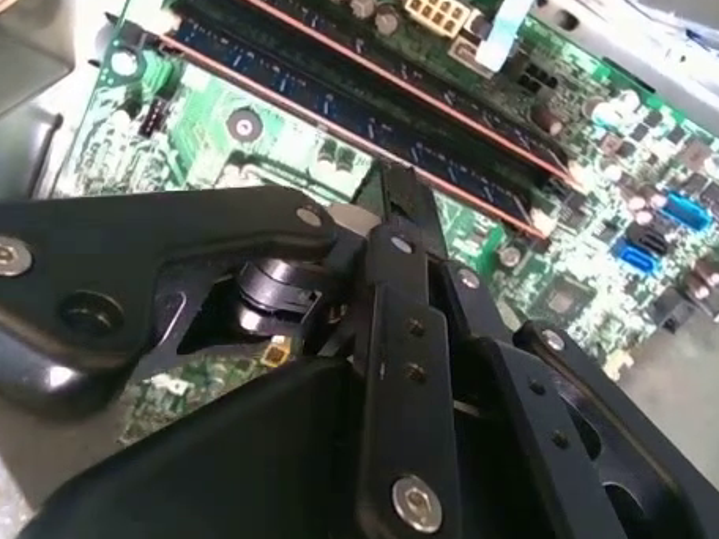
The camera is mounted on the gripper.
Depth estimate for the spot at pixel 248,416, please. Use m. Its depth is about 0.074 meters.
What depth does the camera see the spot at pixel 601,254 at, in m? Roughly 0.249 meters.
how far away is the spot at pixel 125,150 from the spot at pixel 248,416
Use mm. Estimated: 170 millimeters.
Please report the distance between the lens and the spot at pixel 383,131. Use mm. Approximately 199 millimeters.
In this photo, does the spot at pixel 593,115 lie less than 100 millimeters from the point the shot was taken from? No.
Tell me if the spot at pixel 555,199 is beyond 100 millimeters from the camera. Yes.
